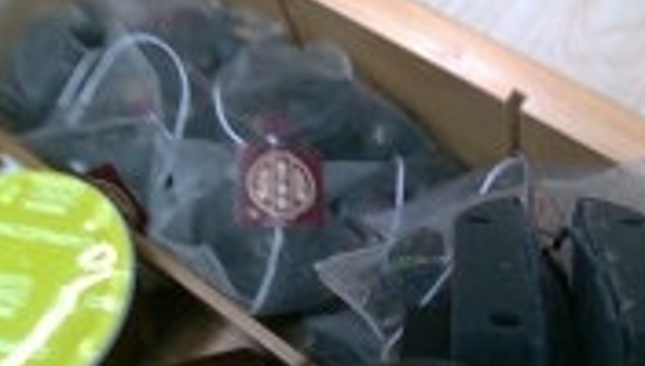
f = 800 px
Input: If I'm looking through this camera, how far away is the dark red tag located at (276, 184)?
Output: 18.8 cm.
Input: What's the range from the camera to the tea bags located at (199, 107)?
Output: 20.8 cm.
Input: Tell me the distance between the spot at pixel (218, 287) and the tea bags located at (199, 107).
Output: 5.6 cm.
Input: What's the range from the camera to the spot at pixel (419, 122)?
Output: 20.2 cm.
Input: how far is the spot at pixel (393, 12) from the dark red tag located at (276, 184) in real life
Output: 4.8 cm.
Input: Estimate the camera's range to the spot at pixel (148, 93).
Output: 20.7 cm.
